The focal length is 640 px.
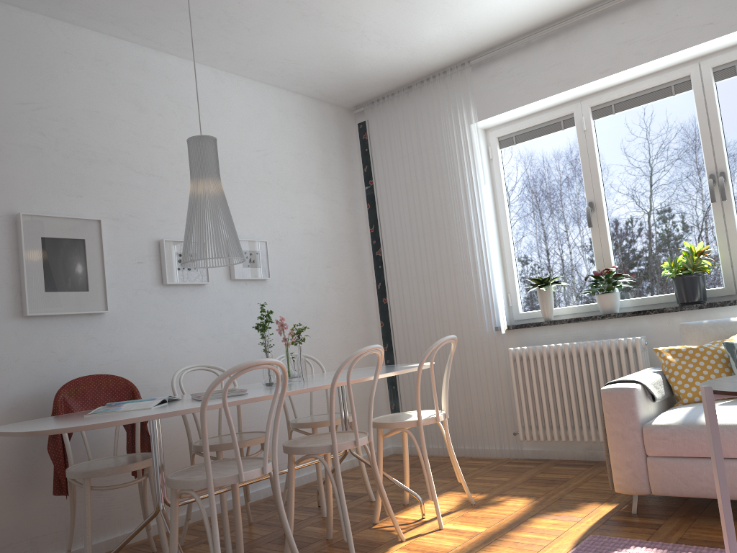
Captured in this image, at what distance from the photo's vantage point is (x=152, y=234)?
12.6ft

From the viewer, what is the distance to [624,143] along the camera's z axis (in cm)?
428

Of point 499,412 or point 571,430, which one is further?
point 499,412

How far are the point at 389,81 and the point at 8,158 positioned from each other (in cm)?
277

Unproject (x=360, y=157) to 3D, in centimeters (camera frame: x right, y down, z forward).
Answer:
(-6, -111, 543)

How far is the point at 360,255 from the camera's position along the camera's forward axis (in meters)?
5.29

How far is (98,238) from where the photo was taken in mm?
3516

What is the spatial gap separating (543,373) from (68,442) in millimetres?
2840

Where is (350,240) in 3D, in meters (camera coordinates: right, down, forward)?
(-0.14, -0.38, 5.21)

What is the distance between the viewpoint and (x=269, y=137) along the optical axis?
4676 mm

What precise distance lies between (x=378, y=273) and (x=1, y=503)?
3.16 m

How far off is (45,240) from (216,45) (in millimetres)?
1656

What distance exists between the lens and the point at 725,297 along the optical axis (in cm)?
388

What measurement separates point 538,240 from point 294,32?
223 cm

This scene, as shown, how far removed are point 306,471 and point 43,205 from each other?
2.43m

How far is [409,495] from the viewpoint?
3601mm

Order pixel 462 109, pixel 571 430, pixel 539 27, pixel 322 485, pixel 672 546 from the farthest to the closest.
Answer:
pixel 462 109 > pixel 539 27 > pixel 571 430 > pixel 322 485 > pixel 672 546

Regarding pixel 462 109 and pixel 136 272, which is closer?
pixel 136 272

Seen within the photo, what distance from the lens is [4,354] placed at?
10.2ft

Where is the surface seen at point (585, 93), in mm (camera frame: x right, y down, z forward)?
(1481, -1327, 4357)

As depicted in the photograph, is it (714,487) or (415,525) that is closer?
(714,487)

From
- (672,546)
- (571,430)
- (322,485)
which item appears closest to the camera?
(672,546)

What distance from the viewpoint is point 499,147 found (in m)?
4.85
